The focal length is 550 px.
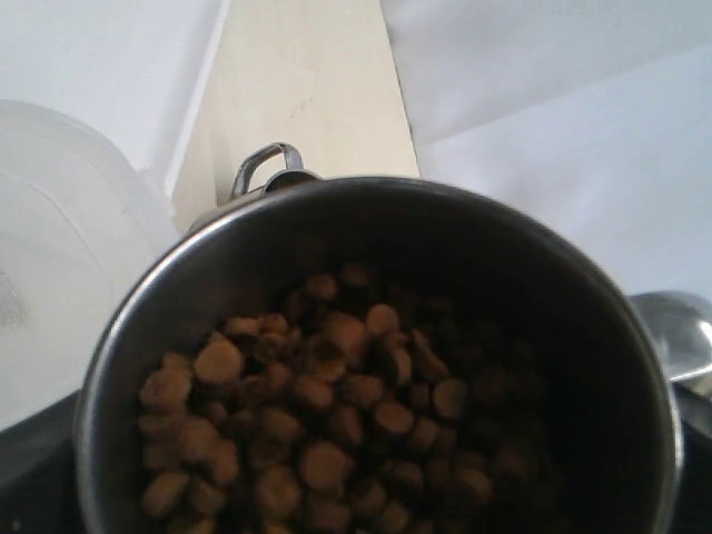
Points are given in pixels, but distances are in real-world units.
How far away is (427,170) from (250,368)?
520mm

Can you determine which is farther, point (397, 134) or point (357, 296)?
point (397, 134)

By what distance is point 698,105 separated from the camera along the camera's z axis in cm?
44.1

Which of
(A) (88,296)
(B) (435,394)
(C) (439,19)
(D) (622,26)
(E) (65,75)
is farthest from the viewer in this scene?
(C) (439,19)

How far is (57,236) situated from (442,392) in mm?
148

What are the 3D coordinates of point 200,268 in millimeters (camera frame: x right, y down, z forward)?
(-31, 5, 109)

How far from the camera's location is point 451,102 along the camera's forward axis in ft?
1.941

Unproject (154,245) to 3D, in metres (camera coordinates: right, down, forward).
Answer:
(-0.059, 0.000, 0.162)

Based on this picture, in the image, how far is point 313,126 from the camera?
50.0 cm

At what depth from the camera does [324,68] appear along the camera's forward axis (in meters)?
0.536

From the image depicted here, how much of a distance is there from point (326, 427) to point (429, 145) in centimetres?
55.5

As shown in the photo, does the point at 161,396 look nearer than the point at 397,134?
Yes

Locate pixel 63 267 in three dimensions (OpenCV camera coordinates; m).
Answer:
(-0.099, 0.008, 0.188)

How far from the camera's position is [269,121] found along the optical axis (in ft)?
1.503

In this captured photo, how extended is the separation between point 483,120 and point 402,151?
0.093 m

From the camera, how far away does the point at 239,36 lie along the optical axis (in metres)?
0.458

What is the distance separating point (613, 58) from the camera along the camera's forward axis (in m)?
0.481

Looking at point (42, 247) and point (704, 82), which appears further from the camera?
point (704, 82)

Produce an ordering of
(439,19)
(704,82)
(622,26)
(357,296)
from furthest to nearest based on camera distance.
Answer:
(439,19) > (622,26) > (704,82) > (357,296)

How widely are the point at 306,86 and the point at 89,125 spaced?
22.2 cm

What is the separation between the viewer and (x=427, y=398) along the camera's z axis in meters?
0.087

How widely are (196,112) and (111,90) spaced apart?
0.185 ft

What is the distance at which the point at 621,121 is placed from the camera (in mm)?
478
